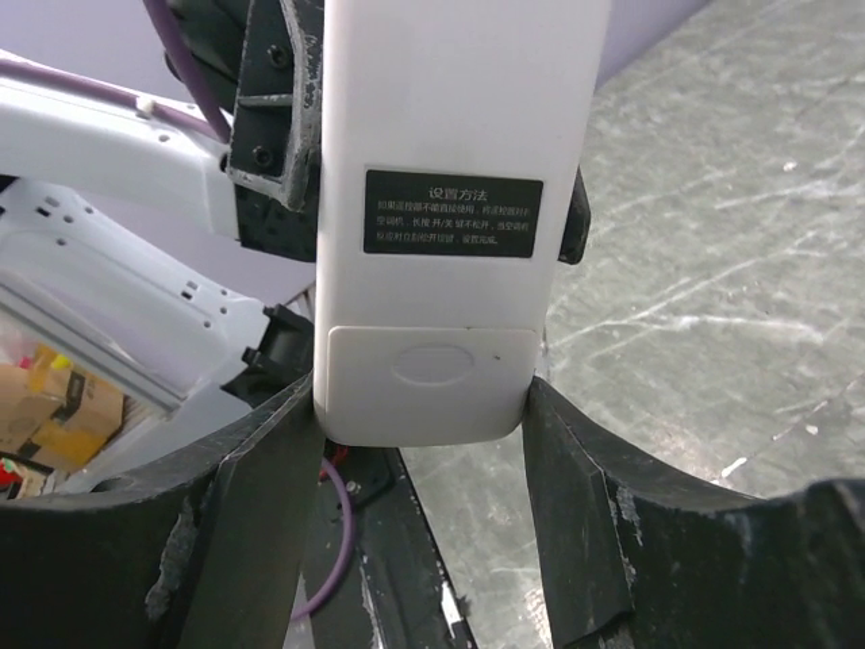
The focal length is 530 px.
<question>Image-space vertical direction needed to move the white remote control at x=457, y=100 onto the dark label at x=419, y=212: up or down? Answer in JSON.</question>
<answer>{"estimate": "down"}</answer>
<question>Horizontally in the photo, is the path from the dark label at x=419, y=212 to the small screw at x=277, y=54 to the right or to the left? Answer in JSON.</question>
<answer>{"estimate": "left"}</answer>
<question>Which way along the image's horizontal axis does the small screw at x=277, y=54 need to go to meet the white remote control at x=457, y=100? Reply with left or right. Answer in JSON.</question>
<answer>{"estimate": "right"}</answer>
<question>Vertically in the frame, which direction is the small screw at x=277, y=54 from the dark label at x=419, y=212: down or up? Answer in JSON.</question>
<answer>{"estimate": "up"}</answer>
